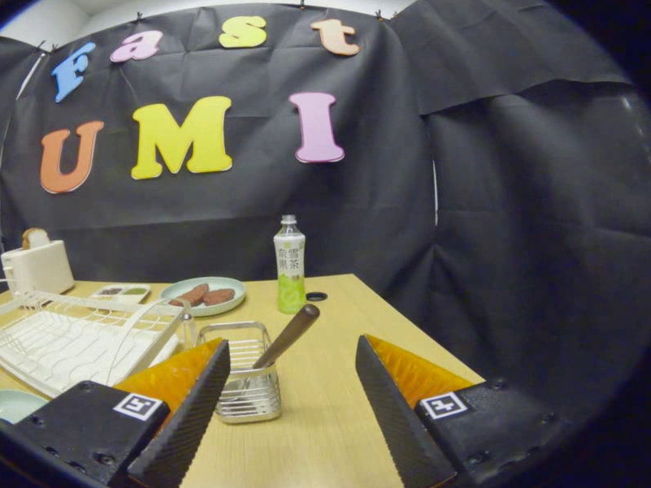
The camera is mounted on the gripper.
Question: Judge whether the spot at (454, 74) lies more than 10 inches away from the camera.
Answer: Yes

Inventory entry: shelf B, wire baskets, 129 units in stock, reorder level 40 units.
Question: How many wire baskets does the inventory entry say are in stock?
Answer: There are 129 units in stock.

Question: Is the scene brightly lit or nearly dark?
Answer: Brightly lit

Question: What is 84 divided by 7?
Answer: 12

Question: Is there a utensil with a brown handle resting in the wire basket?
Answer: Yes

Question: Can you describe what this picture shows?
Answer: A two-fingered gripper faces a wooden table holding a wire basket, a dish rack, a bottle, plates and a toaster, with colourful letters on a black curtain behind.

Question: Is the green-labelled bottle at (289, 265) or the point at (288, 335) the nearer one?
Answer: The point at (288, 335)

